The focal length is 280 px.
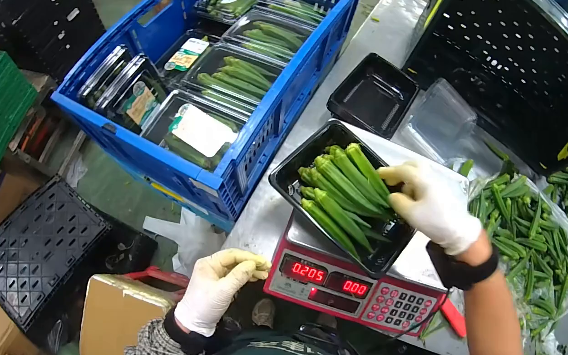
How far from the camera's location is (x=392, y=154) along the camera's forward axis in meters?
0.445

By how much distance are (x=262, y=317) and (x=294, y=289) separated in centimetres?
83.8

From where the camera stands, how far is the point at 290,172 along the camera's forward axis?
1.347 feet

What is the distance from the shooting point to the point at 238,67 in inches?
20.64

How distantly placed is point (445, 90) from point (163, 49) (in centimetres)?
71.0

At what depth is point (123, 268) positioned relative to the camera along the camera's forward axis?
3.452 feet

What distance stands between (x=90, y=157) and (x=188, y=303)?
152.7 centimetres

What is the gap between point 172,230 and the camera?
49.65 inches

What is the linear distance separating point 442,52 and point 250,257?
2.734 ft

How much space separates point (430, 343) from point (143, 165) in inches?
27.03

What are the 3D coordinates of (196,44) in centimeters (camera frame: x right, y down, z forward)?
(-21.5, -32.5, 60.2)

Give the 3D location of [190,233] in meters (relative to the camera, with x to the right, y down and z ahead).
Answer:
(-0.450, 0.260, 1.254)

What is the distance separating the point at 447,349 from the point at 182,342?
20.31 inches

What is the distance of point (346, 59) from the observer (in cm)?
65.5

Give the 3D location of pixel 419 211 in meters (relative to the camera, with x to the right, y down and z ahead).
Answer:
(0.146, 0.035, 0.273)

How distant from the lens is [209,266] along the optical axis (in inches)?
11.95

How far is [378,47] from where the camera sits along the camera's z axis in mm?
681

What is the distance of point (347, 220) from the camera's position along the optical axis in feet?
1.165
